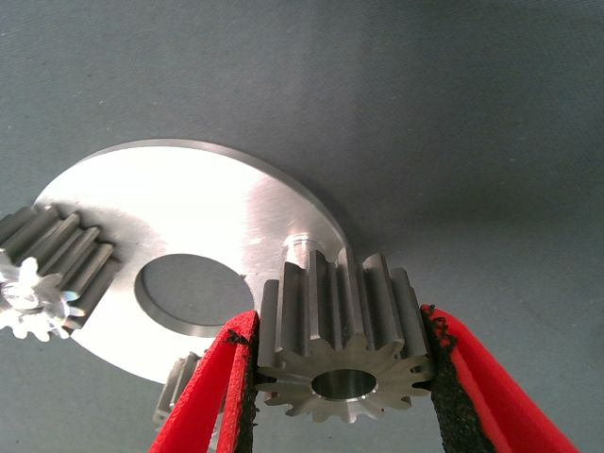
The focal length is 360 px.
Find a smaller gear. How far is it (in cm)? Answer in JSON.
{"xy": [58, 271], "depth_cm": 10.8}
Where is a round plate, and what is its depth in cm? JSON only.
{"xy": [160, 197], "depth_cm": 12.2}
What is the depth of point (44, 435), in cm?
22.0
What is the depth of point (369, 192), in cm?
12.8
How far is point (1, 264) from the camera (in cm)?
10.5
